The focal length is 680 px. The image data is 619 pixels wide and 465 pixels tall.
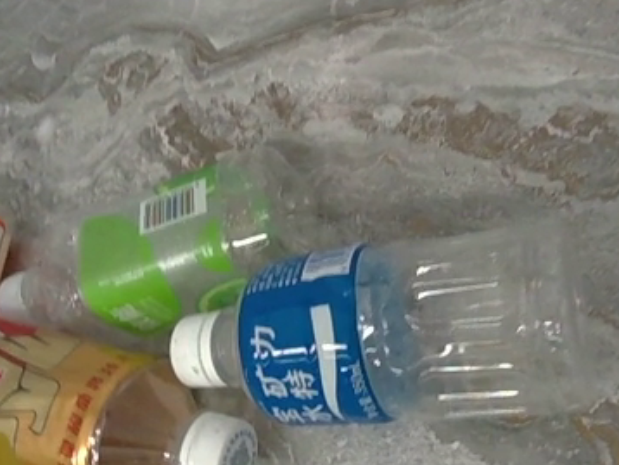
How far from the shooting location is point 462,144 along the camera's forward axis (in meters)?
0.311

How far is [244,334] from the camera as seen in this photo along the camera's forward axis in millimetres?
244

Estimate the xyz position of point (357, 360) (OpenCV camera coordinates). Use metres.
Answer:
(0.016, 0.042, 0.227)

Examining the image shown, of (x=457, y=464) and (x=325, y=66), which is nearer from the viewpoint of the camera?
(x=457, y=464)

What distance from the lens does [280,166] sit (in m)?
0.296

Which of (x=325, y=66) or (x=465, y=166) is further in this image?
(x=325, y=66)

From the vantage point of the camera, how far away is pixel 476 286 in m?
0.211

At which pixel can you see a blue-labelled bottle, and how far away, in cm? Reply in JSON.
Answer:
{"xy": [376, 332], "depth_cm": 22.6}

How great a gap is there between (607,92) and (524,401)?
15.1 centimetres

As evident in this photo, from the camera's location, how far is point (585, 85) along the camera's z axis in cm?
29.5

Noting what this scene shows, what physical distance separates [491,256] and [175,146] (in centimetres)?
23.6

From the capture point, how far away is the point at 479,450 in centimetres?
25.2

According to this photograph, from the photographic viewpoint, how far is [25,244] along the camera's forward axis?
415mm

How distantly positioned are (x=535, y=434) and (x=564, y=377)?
0.164ft

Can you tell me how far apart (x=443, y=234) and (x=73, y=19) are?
0.350 meters

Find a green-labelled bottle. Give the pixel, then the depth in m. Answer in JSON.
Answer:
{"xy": [159, 246], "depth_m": 0.287}

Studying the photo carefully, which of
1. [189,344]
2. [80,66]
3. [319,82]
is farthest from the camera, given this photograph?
[80,66]

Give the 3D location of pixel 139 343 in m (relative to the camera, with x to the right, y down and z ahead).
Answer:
(-0.079, 0.051, 0.320)

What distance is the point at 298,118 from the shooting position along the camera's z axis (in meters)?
0.362
